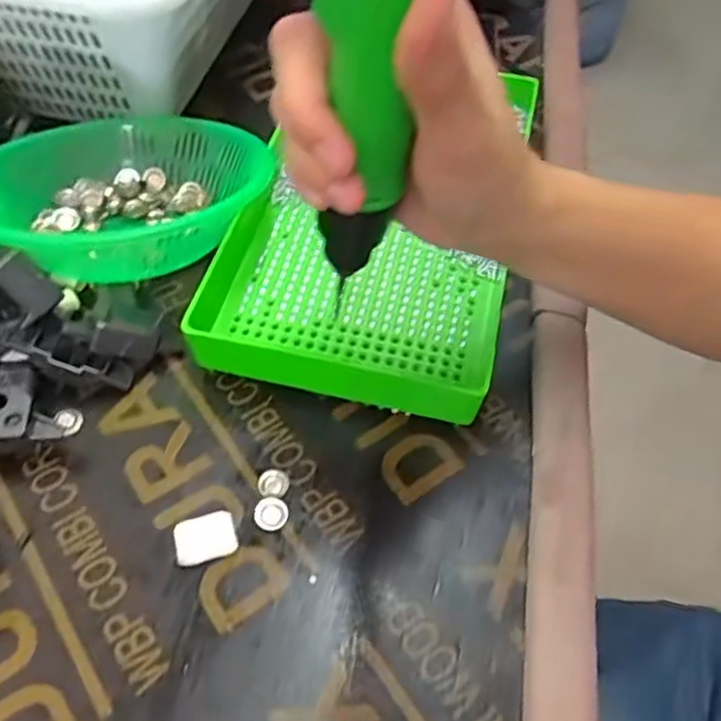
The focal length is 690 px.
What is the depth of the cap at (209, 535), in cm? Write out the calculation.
Opposite edges: (174, 548), (235, 530)
True size ≈ 2.8 cm
Size in pixels = √((235 - 174)² + (548 - 530)²) = 64 px
Depth = focal length · true size / size in pixels = 690 · 2.8 / 64 = 30.2 cm
